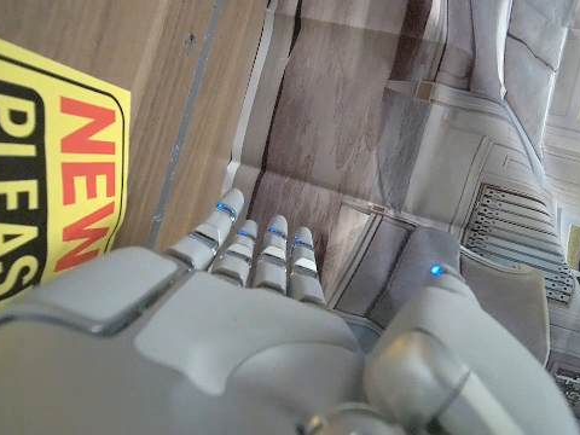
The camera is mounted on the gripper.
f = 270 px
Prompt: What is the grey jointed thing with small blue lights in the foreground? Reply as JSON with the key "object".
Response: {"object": "robotic hand"}

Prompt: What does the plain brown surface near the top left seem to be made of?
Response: Wood, or something wood-look

Prompt: Camera-to-spot at pixel x=460, y=32 range in mm? A rough figure will do.
Response: 398 millimetres

Prompt: Is the camera more than 180 millimetres away from the spot at pixel x=390, y=311? (yes/no)
Response: yes

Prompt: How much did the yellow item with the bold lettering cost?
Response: Can't tell from the photo.

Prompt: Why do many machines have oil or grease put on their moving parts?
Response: It reduces friction and wear between the parts.

Prompt: From this vantage point, how far off is the spot at x=12, y=206 in mm? A rough figure will do.
Response: 119 millimetres

Prompt: Does the spot at pixel x=579, y=201 sit beyond the 800 millimetres mark from the camera? (yes/no)
Response: no

